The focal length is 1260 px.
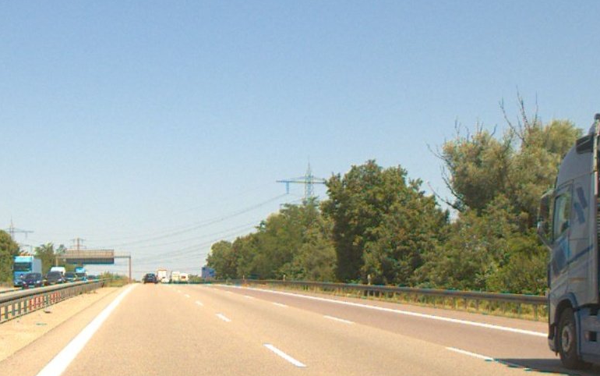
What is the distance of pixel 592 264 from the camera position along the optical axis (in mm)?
20364

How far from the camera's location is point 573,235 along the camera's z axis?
841 inches

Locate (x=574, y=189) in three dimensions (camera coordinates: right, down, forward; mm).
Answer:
(4466, 33, 21216)

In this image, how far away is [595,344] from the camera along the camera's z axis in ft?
66.1

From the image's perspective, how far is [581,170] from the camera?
21.2 metres

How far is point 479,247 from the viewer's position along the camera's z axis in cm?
6640

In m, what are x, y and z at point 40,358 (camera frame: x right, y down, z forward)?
(-4.23, 2.65, 20.19)

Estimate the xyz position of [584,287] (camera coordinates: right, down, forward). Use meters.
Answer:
(4.54, 1.54, 20.74)

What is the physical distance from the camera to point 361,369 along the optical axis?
774 inches

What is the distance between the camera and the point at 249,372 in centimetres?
1840

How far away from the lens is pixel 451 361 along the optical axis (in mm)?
21804

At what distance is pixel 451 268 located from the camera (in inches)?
2713
